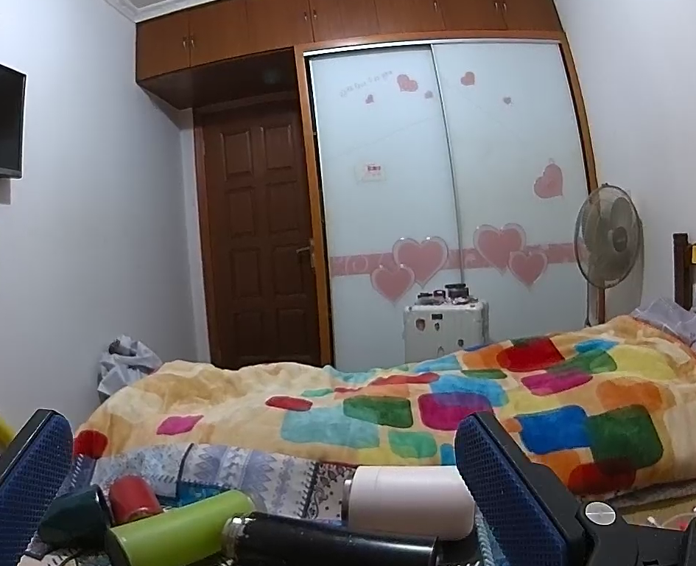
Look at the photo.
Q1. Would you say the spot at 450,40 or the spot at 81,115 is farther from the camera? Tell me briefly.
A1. The spot at 450,40, by depth.

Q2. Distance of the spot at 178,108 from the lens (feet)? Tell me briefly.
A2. 10 feet or so.

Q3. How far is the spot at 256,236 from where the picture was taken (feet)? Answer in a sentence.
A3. I'd estimate 10 feet.

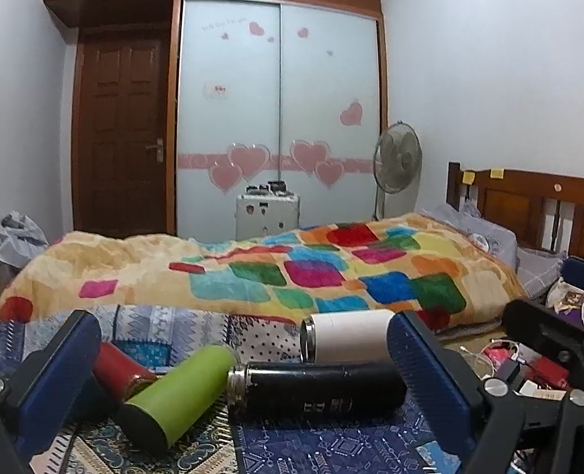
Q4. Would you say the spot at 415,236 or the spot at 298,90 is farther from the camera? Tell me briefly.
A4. The spot at 298,90, by depth.

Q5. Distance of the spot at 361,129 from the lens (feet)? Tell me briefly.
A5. 8 feet or so.

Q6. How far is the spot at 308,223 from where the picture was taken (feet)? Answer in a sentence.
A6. I'd estimate 8 feet.

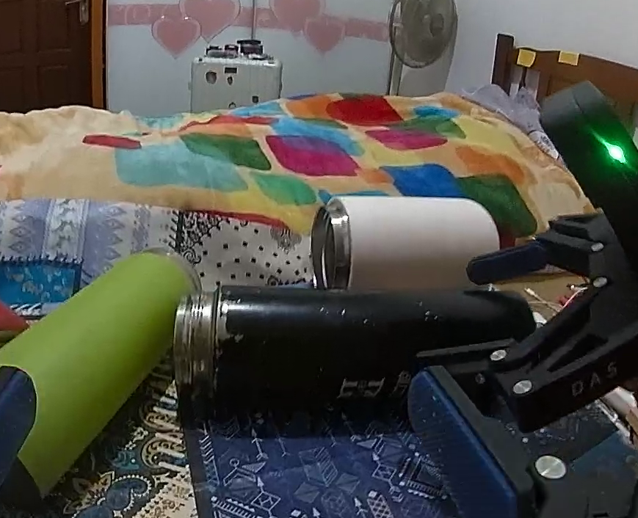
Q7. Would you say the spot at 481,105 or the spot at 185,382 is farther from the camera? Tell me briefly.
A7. The spot at 481,105, by depth.

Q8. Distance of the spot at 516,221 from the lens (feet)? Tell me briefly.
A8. 3 feet or so.

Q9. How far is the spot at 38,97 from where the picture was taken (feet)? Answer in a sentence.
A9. I'd estimate 7 feet.

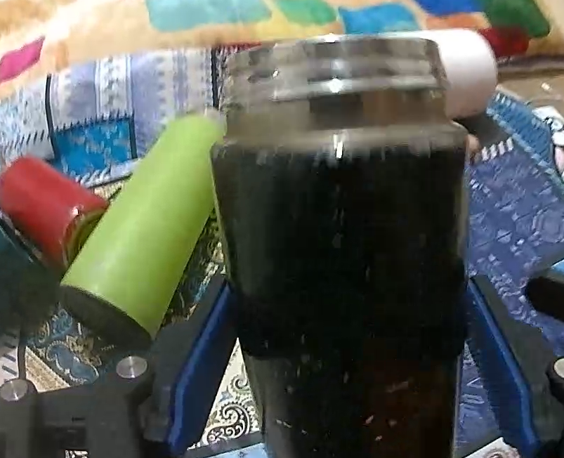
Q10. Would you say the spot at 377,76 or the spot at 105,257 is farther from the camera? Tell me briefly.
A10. The spot at 105,257, by depth.

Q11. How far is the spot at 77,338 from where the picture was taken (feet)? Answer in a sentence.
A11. I'd estimate 1 foot.

